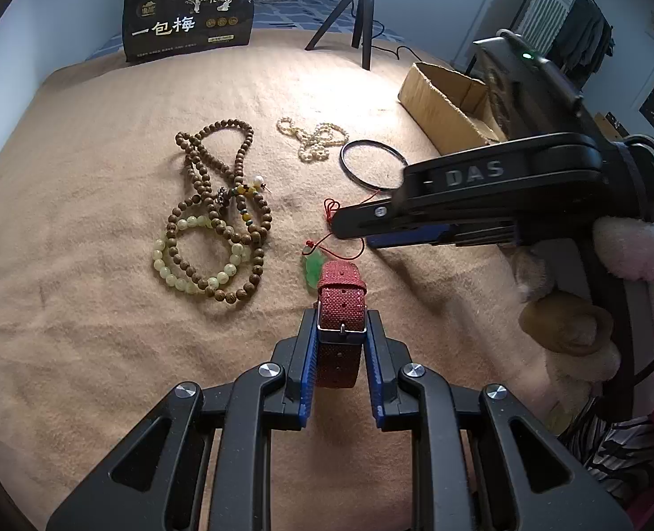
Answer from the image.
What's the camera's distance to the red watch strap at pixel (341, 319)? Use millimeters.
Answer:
Roughly 106 millimeters.
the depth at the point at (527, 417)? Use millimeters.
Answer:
About 50 millimeters from the camera.
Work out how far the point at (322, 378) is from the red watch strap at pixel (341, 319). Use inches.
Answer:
1.3 inches or so.
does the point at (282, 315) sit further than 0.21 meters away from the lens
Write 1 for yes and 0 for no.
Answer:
0
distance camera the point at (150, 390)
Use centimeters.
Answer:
12.1 centimeters from the camera.
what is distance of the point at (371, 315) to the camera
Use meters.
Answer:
Looks like 0.115 meters.
